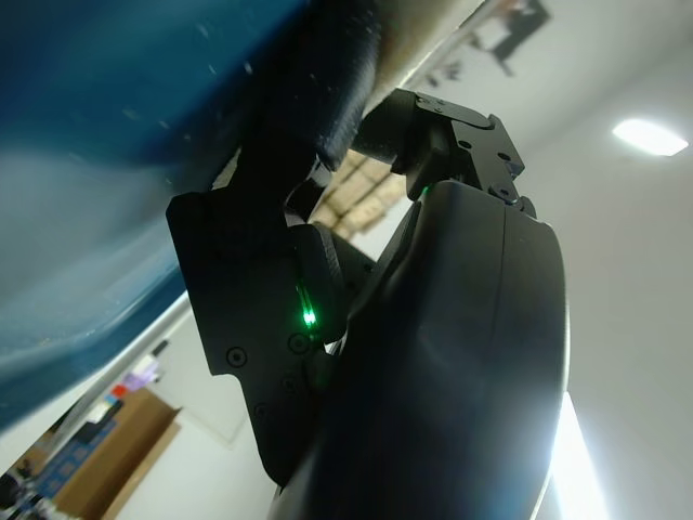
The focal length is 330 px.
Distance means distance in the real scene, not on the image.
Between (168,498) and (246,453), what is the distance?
81.4 centimetres

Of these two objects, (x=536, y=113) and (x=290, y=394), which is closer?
(x=290, y=394)

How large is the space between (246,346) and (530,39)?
449.5cm

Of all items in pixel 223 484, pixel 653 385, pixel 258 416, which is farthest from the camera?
pixel 223 484

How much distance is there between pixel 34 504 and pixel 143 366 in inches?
49.86

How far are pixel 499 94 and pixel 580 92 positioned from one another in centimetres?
91.0

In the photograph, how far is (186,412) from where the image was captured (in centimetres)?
327.2

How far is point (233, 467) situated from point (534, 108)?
16.826 feet

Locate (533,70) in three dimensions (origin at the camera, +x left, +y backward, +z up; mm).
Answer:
(-2191, -3538, 2013)

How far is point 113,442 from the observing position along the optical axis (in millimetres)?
2753

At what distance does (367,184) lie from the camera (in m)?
3.662

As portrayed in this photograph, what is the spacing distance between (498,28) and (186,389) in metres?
4.952

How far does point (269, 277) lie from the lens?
0.078 meters

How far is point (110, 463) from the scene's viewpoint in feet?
8.758

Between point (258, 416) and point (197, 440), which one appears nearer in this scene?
point (258, 416)

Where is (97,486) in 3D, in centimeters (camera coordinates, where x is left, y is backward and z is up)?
(188.2, -252.8, -185.7)

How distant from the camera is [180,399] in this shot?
3.301 meters

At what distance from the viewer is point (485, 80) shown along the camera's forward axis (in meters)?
3.626

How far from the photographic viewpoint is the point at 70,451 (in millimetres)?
2511

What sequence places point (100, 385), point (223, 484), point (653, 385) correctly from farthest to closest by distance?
point (223, 484)
point (653, 385)
point (100, 385)

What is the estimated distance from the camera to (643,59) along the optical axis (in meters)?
3.384

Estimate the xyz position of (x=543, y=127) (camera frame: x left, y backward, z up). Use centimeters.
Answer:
(-250.7, -387.4, 152.1)

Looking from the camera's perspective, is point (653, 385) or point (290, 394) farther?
point (653, 385)
